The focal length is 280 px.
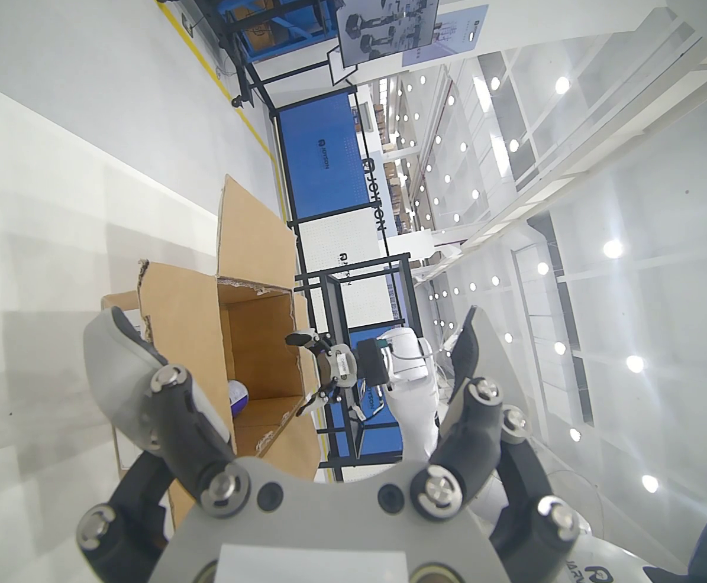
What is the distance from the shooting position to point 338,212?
3.44 m

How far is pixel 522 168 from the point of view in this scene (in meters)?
4.41

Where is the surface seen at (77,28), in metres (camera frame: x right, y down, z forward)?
(-1.100, -1.066, 0.937)

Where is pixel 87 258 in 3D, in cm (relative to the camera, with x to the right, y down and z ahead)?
(-32.1, -4.1, 30.8)

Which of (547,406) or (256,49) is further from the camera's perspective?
(547,406)

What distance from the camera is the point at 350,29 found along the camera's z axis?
222.1 centimetres

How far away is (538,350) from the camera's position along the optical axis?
487.5 centimetres

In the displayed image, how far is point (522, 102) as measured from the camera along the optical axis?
4109 mm

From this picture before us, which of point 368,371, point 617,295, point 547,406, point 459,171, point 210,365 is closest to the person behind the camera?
point 210,365

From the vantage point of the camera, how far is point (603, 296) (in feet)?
12.72

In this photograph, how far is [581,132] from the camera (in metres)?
3.58

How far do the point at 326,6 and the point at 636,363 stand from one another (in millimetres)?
5184

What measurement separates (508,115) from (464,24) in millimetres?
2064

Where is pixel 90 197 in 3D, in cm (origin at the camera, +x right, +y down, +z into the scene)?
(-33.3, -12.1, 32.3)

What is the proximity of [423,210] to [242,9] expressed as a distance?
4.48 metres

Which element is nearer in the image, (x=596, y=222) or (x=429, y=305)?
(x=596, y=222)

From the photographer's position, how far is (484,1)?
8.310 feet

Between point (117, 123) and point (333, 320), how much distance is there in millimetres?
1285

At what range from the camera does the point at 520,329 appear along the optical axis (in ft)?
16.76

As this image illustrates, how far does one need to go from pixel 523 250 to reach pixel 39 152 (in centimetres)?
563.7

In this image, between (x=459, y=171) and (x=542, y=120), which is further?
(x=459, y=171)

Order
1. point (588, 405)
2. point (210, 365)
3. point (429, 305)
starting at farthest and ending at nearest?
point (429, 305) > point (588, 405) > point (210, 365)

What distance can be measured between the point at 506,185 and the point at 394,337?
195.73 inches
